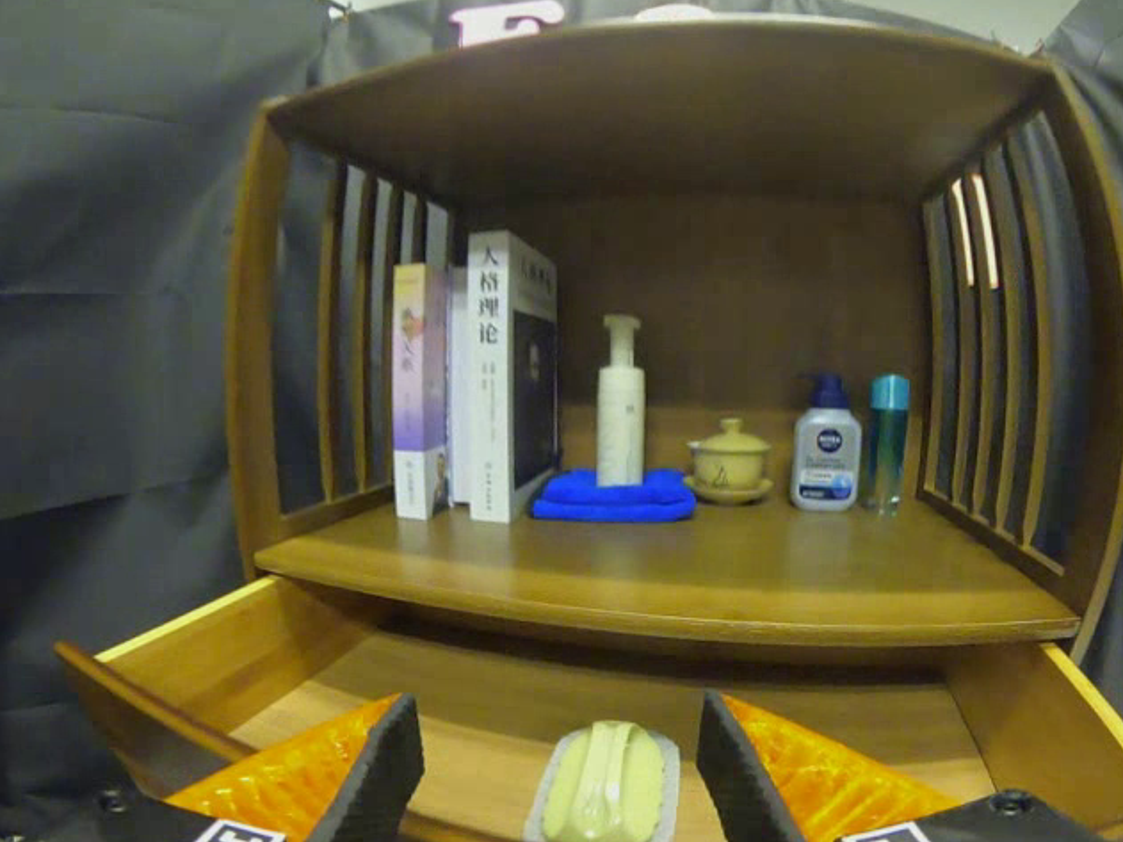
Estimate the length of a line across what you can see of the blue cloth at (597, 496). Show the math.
True size ≈ 13.1 cm
Opposite edges: (538, 496), (693, 496)
Size in pixels = 693 - 538 = 155 px
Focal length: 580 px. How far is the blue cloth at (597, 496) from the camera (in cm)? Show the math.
Depth = focal length * true size / size in pixels = 580 * 13.1 / 155 = 49.0 cm
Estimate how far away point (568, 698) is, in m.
0.391
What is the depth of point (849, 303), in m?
0.559
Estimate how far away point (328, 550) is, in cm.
38.4
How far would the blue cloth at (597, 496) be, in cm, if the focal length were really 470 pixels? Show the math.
Depth = focal length * true size / size in pixels = 470 * 13.1 / 155 = 39.7 cm
